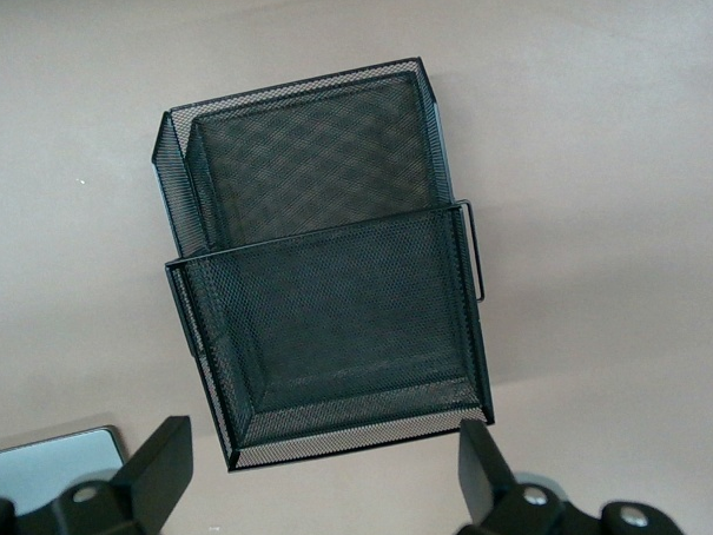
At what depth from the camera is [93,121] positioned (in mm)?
499

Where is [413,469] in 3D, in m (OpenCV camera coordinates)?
(0.073, 0.260, 0.585)

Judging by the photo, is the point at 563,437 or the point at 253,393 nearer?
the point at 253,393

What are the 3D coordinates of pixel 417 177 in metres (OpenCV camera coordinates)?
(0.068, -0.101, 0.508)

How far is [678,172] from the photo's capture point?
50.3 cm

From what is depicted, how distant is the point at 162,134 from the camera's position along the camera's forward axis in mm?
405

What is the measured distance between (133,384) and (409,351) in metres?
0.343

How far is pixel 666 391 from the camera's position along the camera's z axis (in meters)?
0.559

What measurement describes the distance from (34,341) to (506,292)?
571mm

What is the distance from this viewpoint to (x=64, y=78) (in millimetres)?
490

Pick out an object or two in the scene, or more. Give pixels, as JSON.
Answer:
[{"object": "empty mesh tray", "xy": [322, 263]}]

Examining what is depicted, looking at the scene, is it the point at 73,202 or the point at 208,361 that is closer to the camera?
the point at 208,361

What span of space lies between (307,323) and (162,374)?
0.632 ft

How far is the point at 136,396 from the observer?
0.568 m

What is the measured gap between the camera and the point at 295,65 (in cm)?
48.5

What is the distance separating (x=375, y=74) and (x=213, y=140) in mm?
189

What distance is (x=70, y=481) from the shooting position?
58.9 centimetres

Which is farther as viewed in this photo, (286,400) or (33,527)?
(286,400)
